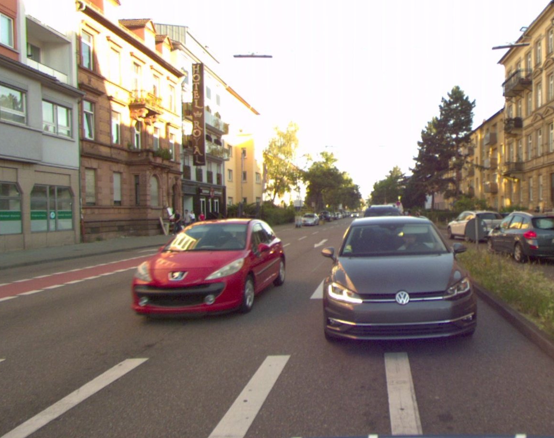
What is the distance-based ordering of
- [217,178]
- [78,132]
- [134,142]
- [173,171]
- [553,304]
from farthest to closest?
[217,178], [173,171], [134,142], [78,132], [553,304]

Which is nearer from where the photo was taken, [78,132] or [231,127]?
[78,132]

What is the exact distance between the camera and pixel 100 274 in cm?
1475

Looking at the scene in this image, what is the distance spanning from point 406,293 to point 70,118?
25.0 metres

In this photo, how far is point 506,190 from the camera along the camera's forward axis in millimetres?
41352

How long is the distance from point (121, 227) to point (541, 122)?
31.7 meters

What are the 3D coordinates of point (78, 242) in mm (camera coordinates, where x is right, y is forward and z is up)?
(-9996, 26033, -1231)

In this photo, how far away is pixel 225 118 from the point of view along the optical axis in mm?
49331

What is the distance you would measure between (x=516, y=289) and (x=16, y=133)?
71.0 ft

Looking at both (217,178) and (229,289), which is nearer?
(229,289)

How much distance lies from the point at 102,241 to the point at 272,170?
3303cm

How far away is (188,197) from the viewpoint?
41.1 metres

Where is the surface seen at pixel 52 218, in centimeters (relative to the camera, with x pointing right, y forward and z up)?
(-1051, 2441, 3)

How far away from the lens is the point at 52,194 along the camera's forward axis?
25.3 meters

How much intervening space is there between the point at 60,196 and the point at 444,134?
3767 cm

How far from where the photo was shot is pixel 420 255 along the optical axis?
614 cm

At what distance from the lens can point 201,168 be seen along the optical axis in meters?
43.4

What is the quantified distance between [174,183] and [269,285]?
2995cm

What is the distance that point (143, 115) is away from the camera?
31.3m

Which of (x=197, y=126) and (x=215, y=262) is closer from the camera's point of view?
(x=215, y=262)

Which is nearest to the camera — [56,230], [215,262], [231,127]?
[215,262]

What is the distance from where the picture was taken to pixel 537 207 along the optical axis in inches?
1264

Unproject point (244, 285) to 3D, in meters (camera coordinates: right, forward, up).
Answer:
(-0.42, 6.98, -1.03)
